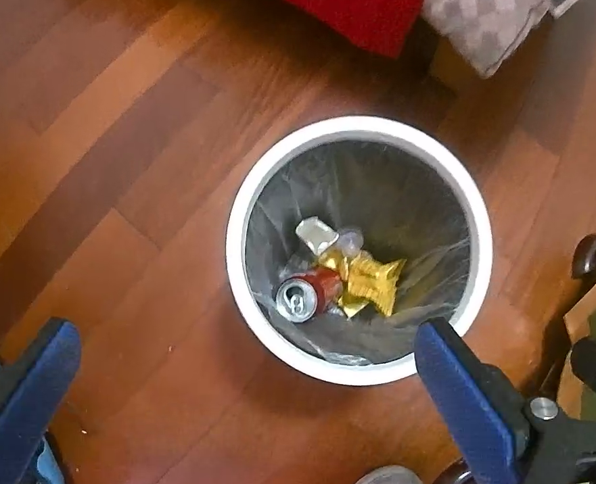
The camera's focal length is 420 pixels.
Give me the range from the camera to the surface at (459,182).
Close to 36.4 centimeters.
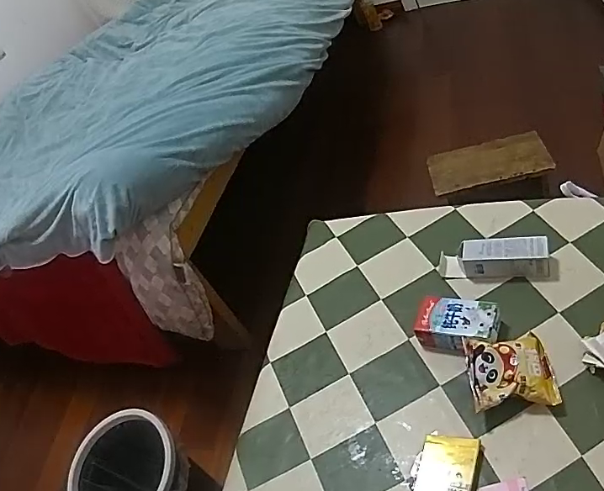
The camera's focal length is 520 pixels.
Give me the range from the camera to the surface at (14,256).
Close to 104.5 centimeters.
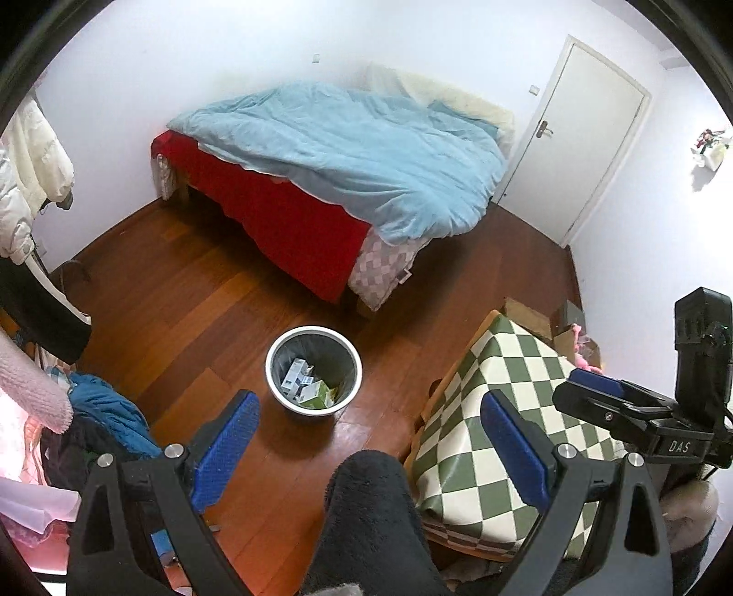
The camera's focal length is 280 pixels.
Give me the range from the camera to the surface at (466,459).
Close to 45.0 centimeters.
